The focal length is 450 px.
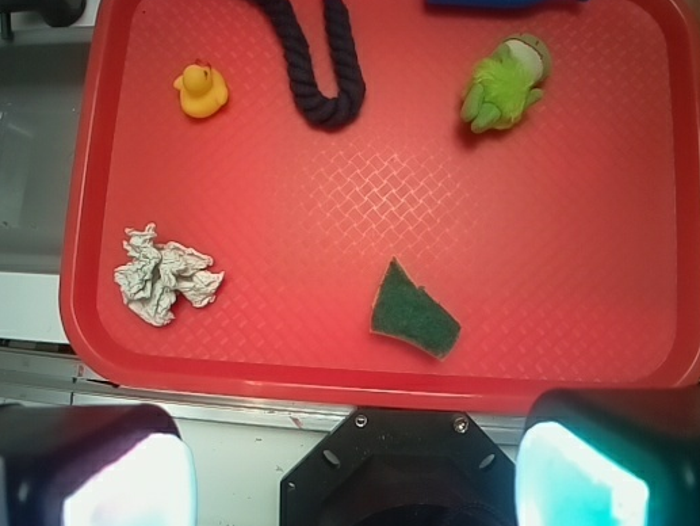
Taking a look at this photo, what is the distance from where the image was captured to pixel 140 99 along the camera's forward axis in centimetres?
29.7

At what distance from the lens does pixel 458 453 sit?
260 millimetres

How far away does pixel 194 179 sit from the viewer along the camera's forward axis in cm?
29.1

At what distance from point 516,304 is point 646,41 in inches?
8.37

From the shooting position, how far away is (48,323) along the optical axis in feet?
0.934

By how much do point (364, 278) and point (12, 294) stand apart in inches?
9.43

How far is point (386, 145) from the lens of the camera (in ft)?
0.961

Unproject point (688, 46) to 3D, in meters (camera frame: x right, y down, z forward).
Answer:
(0.235, -0.150, 0.292)

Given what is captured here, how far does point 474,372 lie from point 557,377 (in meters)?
0.052

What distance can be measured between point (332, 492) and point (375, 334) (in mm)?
95

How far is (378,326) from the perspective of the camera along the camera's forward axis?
0.841 ft

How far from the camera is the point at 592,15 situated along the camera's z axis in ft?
0.999

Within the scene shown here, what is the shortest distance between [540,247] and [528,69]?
0.355ft

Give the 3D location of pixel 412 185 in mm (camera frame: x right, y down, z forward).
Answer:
(40, -50, 290)

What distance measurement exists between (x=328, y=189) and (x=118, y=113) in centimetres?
15.4

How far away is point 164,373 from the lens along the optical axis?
27.0 centimetres

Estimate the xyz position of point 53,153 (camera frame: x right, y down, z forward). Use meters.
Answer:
(-0.209, -0.077, 0.302)

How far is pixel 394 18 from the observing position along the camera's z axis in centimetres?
30.3
